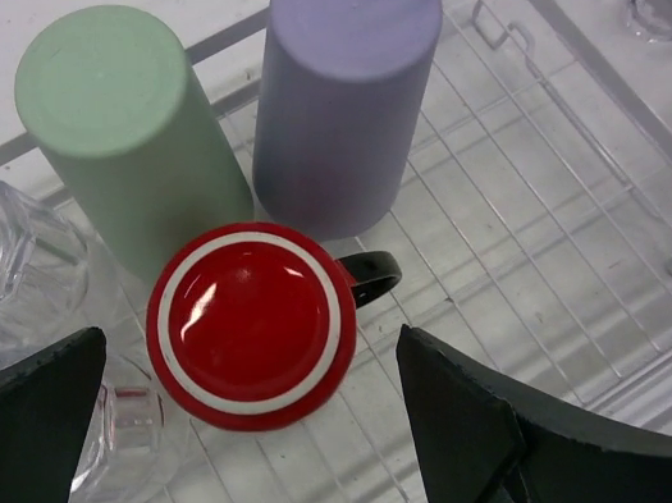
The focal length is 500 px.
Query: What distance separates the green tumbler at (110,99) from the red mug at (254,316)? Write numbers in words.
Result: nine centimetres
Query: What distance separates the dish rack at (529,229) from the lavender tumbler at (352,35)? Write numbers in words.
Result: twenty-two centimetres
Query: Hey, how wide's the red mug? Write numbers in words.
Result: eight centimetres
